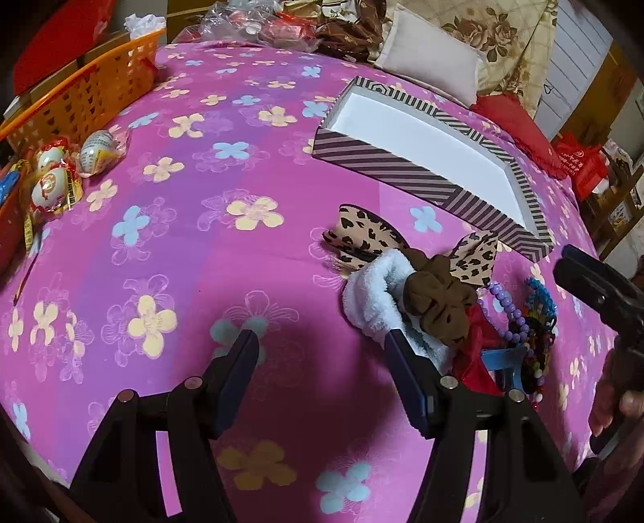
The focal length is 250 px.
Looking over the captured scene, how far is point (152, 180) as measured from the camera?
183mm

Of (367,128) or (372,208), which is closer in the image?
(372,208)

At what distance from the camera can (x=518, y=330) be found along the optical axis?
0.589 ft

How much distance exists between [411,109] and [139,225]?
0.420 metres

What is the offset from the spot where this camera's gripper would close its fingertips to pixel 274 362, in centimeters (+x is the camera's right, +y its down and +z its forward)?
(-2.9, 2.1, 1.0)

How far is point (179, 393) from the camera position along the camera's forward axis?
0.213 ft

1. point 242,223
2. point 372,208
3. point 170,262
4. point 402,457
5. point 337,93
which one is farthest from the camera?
point 337,93

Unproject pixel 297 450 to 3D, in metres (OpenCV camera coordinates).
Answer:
(-0.015, 0.106, 0.118)

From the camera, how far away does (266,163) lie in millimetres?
218

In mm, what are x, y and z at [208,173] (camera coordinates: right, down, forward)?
(-105, -89, 198)

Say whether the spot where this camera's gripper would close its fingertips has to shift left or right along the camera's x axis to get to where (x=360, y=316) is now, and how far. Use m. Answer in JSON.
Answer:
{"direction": "right", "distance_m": 0.023}

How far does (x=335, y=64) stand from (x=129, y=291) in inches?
24.13

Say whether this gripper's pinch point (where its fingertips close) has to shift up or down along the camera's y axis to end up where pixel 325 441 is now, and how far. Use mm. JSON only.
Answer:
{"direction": "down", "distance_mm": 68}

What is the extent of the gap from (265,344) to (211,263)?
6.7 centimetres

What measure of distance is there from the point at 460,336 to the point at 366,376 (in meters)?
0.064

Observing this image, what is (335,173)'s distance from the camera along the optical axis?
229 millimetres

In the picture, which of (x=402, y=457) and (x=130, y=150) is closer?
(x=402, y=457)

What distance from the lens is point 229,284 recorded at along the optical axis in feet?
0.516

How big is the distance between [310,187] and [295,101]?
0.612ft

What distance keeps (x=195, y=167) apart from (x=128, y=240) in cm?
9.5

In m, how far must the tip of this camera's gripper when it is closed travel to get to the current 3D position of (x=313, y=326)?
0.027

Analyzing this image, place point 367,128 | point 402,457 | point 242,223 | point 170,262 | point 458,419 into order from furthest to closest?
point 367,128
point 242,223
point 170,262
point 402,457
point 458,419

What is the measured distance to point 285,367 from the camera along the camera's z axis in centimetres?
14.1

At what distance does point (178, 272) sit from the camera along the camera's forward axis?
0.152m

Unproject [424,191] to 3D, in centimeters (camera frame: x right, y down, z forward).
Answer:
(10.4, -8.1, 22.9)

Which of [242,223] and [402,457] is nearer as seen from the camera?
[402,457]

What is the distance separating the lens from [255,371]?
0.446 feet
